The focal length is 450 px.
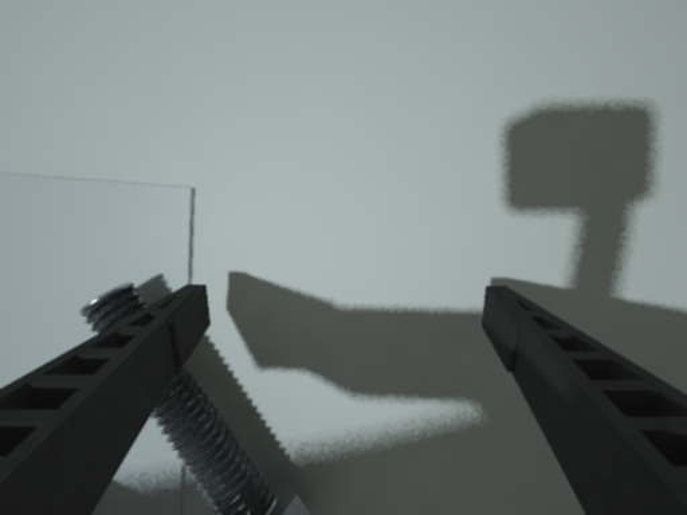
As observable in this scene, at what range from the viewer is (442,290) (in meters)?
0.160

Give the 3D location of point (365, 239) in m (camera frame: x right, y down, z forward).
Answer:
(0.008, -0.006, 0.161)

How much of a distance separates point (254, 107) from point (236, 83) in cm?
1.0

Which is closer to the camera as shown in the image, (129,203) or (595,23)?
(595,23)

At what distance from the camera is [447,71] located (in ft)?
0.496

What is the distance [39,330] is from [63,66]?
10.1 cm

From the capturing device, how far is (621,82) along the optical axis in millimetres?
146

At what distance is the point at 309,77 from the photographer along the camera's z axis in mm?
157

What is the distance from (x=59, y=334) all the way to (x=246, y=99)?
116 mm

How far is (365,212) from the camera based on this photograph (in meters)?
0.160

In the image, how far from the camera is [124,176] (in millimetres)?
168

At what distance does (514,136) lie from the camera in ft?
0.496

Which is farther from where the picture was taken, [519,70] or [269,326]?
[269,326]

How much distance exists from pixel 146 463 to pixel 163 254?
8.4 centimetres

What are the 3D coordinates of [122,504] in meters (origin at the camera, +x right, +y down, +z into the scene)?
(-0.089, 0.099, 0.182)

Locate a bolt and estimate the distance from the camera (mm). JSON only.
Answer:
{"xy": [200, 431], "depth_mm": 148}

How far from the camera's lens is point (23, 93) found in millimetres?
169

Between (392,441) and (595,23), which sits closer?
(595,23)
